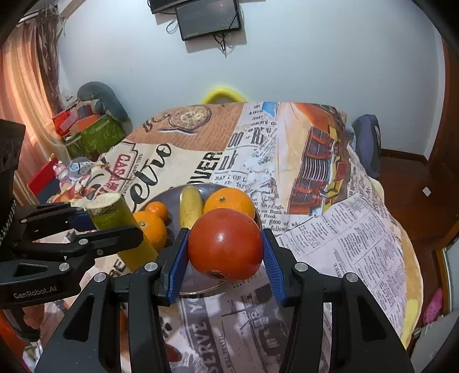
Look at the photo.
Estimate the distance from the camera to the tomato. The depth is 0.092 m.
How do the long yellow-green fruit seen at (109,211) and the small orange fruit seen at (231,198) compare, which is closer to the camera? It looks like the long yellow-green fruit is nearer.
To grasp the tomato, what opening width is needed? 0.045 m, roughly.
